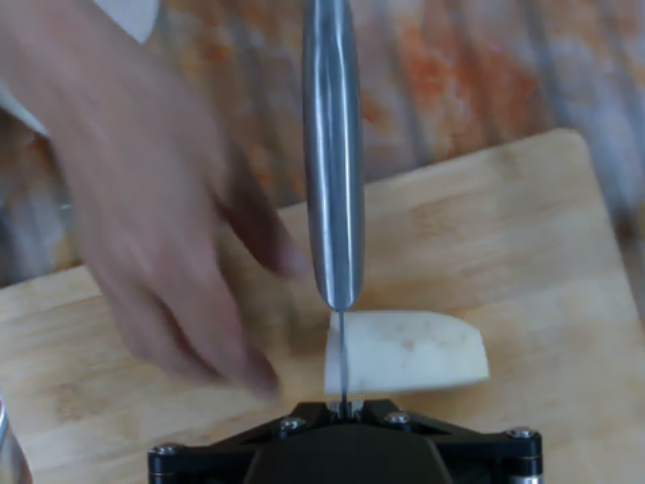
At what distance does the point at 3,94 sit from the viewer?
0.332m

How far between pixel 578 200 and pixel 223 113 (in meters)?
0.201

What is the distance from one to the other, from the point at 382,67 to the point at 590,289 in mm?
167

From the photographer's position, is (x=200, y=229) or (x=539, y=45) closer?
(x=200, y=229)

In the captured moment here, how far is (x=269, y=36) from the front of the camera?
0.347 m

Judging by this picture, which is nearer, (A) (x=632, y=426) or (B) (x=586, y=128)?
(A) (x=632, y=426)

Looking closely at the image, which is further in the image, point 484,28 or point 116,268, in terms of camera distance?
point 484,28

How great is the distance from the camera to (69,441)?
33.3 centimetres

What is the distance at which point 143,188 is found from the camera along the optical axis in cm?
23.5

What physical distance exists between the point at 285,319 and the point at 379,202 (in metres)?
0.081

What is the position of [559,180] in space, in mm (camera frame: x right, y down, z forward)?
(127, -33, 321)

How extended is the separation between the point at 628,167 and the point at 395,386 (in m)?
0.192

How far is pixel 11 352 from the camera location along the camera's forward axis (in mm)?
336

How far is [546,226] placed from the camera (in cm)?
32.1

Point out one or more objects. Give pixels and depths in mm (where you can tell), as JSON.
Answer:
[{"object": "white radish", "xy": [406, 352], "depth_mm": 254}, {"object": "knife", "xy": [333, 148]}]

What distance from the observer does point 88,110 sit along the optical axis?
225 mm

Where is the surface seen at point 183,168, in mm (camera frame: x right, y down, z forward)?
(-54, -28, 238)

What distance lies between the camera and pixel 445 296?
32.3 centimetres
